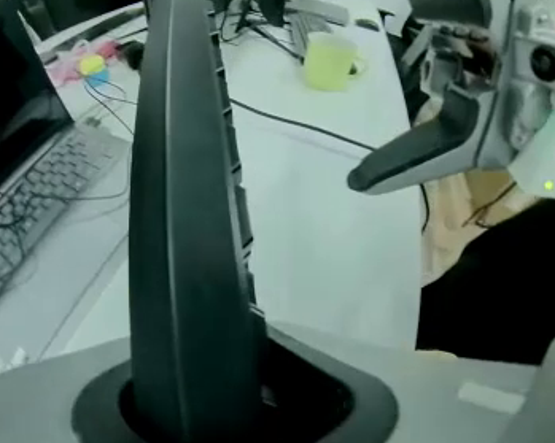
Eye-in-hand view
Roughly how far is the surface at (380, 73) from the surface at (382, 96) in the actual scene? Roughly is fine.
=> 0.14 m
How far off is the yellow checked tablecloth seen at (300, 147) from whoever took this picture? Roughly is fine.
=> I can't spot any yellow checked tablecloth.
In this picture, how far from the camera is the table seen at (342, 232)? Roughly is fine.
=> 0.28 m
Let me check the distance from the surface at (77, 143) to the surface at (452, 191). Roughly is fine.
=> 2.11 m
